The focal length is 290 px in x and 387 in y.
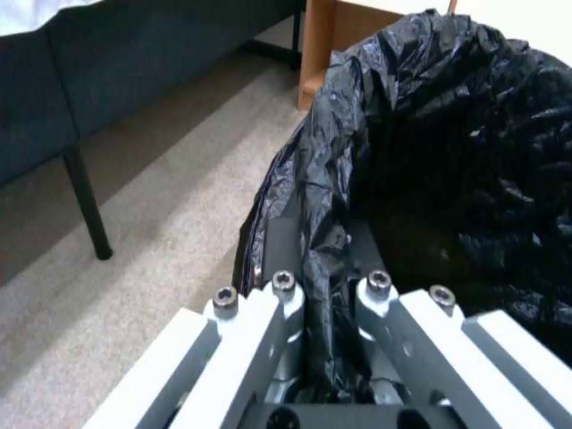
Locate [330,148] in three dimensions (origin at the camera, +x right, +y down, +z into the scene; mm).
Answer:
(19, -20, 119)

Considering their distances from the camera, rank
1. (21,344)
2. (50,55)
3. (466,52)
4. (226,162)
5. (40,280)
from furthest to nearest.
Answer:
(226,162) > (40,280) > (21,344) > (50,55) > (466,52)

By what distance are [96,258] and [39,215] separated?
6.92 inches

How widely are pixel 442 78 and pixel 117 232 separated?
623 mm

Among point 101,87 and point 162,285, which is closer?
point 101,87

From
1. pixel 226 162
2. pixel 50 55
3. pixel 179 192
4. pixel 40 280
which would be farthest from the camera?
pixel 226 162

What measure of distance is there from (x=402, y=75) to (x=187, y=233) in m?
0.543

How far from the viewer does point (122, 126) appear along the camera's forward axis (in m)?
0.857

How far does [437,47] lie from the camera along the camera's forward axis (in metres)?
0.145

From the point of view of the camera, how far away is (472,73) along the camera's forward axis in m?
0.156

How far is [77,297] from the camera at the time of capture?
1.621ft

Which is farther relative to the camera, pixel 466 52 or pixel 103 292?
pixel 103 292

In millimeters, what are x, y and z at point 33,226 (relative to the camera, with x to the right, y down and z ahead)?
(-511, 19, 585)

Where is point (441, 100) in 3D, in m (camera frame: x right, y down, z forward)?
(0.086, -0.047, 0.158)

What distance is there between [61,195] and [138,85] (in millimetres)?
319

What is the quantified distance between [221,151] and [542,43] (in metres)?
1.054

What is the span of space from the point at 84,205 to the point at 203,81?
72.4 cm

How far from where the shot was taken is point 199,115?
0.942 meters

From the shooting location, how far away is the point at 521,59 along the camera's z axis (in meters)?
0.149

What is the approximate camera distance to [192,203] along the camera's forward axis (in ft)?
2.216

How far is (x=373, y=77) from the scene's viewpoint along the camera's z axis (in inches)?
5.61

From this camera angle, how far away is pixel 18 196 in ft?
2.090

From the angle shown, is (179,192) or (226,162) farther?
(226,162)
